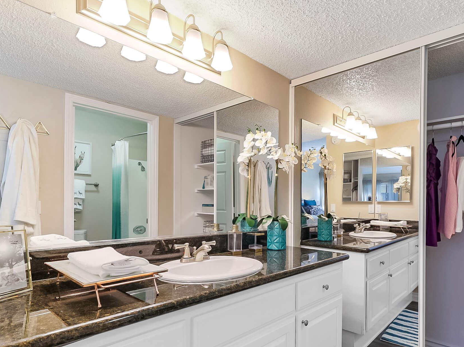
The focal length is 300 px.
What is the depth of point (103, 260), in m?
1.106
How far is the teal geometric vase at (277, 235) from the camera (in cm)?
209.4
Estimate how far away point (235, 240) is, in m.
2.029
